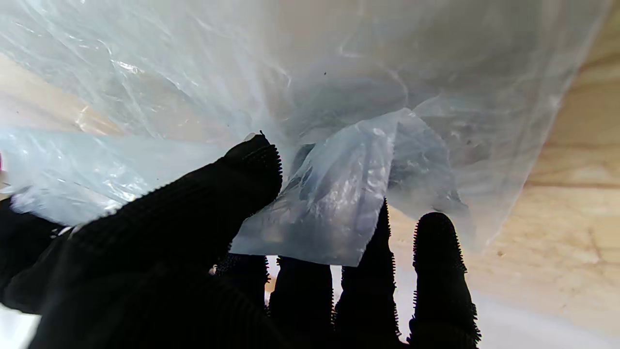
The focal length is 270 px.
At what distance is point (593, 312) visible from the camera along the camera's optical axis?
234 millimetres

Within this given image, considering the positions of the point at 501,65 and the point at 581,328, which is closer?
the point at 501,65

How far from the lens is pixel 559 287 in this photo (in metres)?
0.203

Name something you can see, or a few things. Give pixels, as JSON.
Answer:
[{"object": "film", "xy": [329, 203]}]

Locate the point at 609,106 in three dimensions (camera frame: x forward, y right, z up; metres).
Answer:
(0.059, 0.070, 0.017)

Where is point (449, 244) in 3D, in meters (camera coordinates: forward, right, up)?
(0.117, 0.065, -0.027)

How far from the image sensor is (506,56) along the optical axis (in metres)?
0.059

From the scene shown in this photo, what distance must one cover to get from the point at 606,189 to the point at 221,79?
0.142 m

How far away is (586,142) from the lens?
7.0cm

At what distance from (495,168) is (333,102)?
0.062 m

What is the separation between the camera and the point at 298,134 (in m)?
0.119

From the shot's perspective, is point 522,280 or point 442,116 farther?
point 522,280

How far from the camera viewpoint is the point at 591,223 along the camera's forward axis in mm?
104

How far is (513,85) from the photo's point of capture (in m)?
0.064

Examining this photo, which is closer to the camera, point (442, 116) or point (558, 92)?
point (558, 92)

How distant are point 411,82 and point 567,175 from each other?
6.1 centimetres

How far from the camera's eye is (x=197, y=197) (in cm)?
6.7

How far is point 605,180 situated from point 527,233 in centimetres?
6.8
